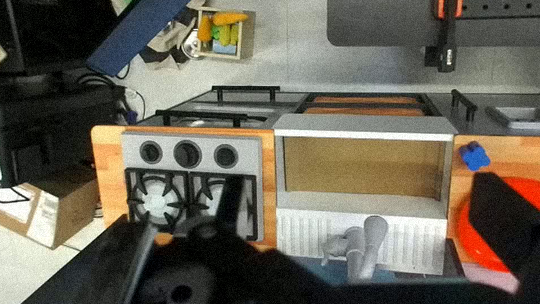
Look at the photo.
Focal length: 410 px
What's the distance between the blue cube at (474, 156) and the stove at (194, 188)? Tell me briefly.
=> Approximately 54.8 centimetres.
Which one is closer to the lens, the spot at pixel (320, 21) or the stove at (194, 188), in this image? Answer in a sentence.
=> The stove at (194, 188) is the nearer one.
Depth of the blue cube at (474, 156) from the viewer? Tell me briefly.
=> About 71.0 centimetres from the camera.
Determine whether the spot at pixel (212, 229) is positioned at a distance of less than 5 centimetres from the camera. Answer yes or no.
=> No
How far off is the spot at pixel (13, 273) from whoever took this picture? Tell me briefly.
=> Around 196.1 centimetres.
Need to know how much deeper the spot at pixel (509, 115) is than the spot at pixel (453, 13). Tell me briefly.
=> Roughly 36.9 centimetres.
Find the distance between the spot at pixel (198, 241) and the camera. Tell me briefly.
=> Somewhere near 11.1 centimetres.
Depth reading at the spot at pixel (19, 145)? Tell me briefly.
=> Around 110.6 centimetres.
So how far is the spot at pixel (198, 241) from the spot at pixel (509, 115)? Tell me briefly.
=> Close to 98.3 centimetres.
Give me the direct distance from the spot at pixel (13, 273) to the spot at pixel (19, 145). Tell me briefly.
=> Looks like 115.1 centimetres.
